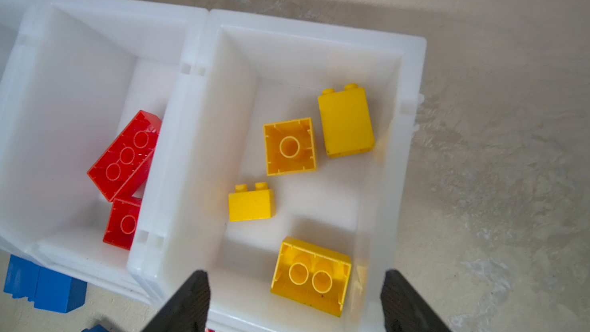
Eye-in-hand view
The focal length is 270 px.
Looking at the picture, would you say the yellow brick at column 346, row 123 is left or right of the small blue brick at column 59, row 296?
Right.
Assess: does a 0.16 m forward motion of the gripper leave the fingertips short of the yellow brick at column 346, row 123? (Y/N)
N.
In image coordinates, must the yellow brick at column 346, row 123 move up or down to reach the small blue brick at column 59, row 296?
Down.
